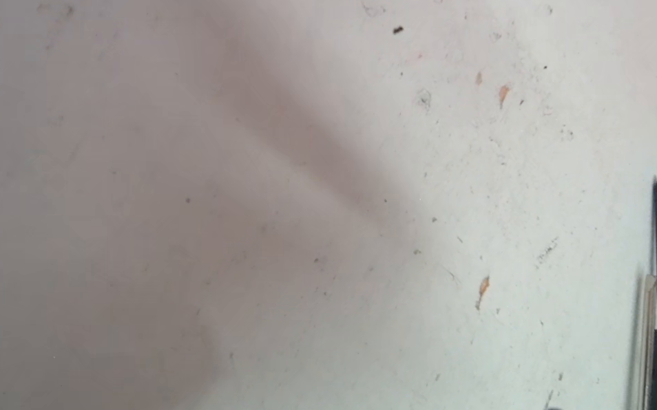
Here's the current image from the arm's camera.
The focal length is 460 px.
**The surface at (x=297, y=281) vs the surface at (x=5, y=285): is the first one nearer the camera?**
no

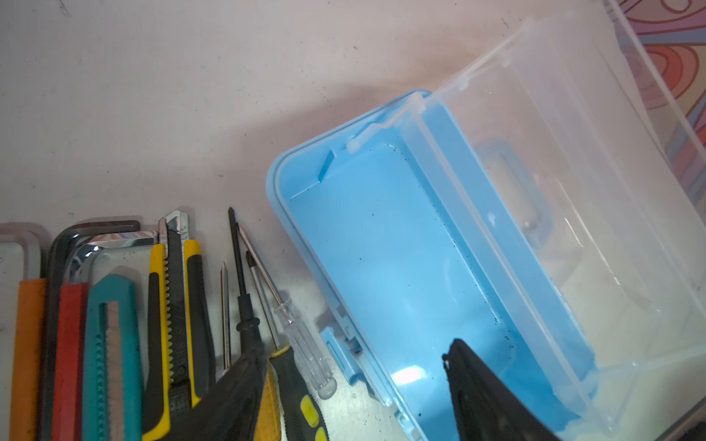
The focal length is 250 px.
**The surface at (x=468, y=21) vs the surface at (x=387, y=35): is the first one nearer the camera?**
no

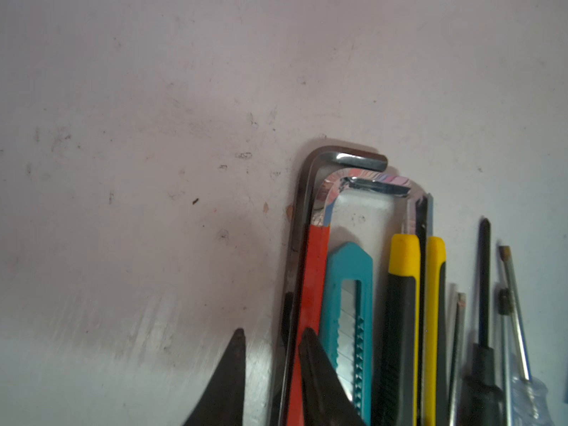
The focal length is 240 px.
**The surface at (x=243, y=349) vs the surface at (x=145, y=117): is the first one nearer the camera?**
yes

